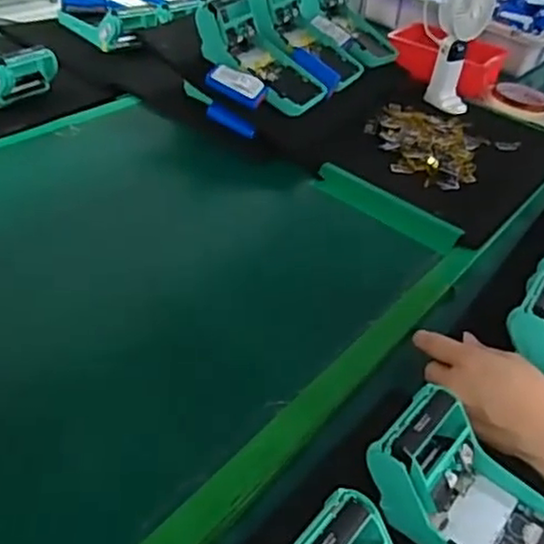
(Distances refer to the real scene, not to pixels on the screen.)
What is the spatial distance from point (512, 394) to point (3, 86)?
0.66 meters

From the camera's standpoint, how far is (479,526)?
422 millimetres

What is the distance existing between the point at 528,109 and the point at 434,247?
0.44m

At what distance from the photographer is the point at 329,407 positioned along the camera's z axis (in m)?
0.49

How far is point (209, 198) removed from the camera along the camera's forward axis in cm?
70.9

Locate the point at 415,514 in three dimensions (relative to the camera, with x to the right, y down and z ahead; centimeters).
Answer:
(8.8, 14.8, 40.2)

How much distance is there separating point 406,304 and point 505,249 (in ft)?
0.61

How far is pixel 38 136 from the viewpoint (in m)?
0.74

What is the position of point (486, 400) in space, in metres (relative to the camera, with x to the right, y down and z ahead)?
(0.155, 0.092, 0.469)

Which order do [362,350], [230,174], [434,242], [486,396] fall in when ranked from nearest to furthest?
1. [486,396]
2. [362,350]
3. [434,242]
4. [230,174]

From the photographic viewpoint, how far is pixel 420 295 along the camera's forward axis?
0.60m

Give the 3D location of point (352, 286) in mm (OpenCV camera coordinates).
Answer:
(83, 15, 663)

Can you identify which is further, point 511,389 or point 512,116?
point 512,116

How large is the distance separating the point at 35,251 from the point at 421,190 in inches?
16.51

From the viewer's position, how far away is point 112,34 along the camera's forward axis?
94.2 cm

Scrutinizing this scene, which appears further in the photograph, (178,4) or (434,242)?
(178,4)

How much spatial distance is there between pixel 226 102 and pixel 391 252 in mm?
265

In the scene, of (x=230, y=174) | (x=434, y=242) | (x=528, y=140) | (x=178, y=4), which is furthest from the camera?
(x=178, y=4)

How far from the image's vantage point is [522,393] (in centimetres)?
46.9

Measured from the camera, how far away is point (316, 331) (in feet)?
2.06

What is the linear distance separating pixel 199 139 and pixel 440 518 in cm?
52.9

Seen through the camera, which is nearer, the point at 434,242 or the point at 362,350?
the point at 362,350

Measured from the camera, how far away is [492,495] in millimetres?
441
